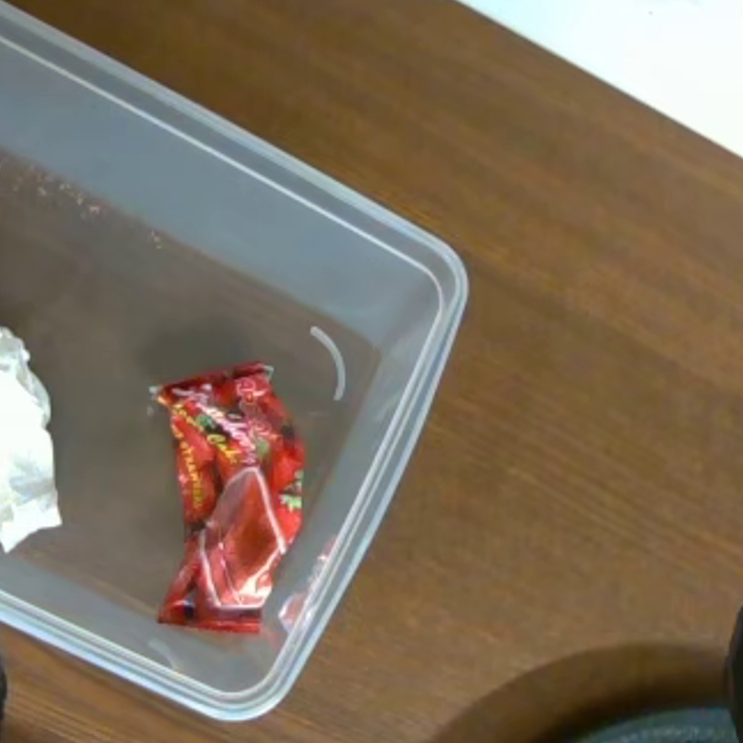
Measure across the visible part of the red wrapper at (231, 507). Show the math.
Real size ~ 11.0 cm
Opposite edges: (230, 369), (233, 631)
Size in the image = sqrt((233 - 230)**2 + (631 - 369)**2) = 262 px
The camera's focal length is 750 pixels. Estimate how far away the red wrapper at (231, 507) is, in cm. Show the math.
Distance from the camera = focal length * real size / size in the image = 750 * 11.0 / 262 = 31.5 cm
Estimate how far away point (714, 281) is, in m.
0.432
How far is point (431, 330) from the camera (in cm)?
28.0
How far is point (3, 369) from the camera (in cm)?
28.7
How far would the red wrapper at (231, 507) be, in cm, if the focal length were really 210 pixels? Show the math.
Distance from the camera = focal length * real size / size in the image = 210 * 11.0 / 262 = 8.8 cm
